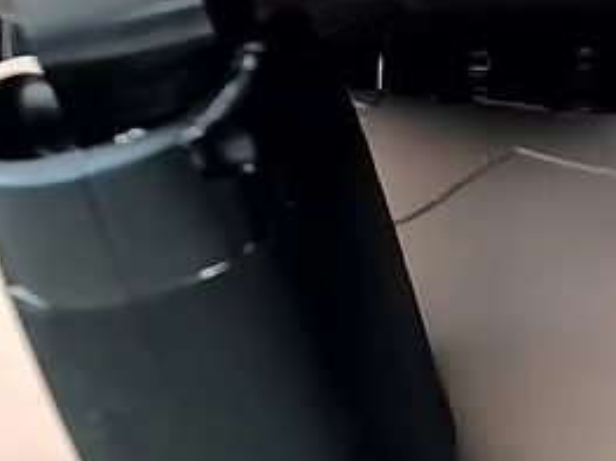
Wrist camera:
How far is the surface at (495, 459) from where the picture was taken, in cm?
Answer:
~8.6 cm.
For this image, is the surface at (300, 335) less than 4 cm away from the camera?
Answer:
No.
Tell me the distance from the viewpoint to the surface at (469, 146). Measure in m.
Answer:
~0.090 m.
